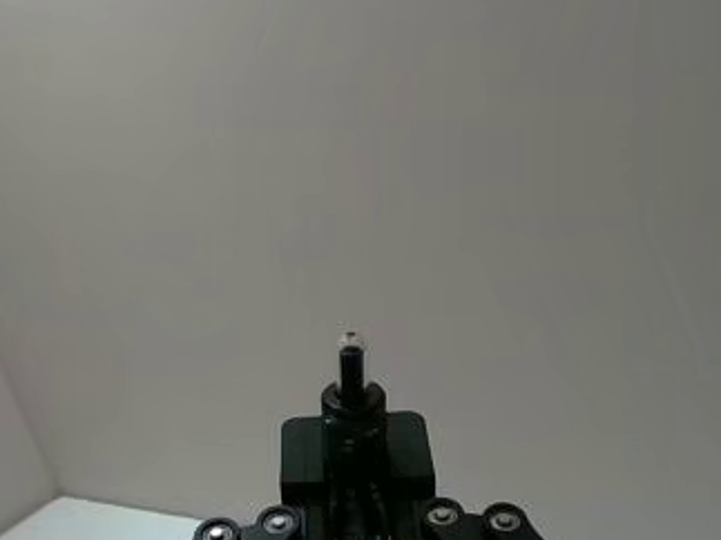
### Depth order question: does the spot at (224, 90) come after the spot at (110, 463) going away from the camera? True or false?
False

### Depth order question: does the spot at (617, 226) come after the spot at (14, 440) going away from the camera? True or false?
False

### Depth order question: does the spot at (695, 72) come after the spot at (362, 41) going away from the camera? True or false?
False

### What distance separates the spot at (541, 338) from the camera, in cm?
50.9

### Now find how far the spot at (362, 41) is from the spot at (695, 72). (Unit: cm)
19.0

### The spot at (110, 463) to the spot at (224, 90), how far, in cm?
47.4

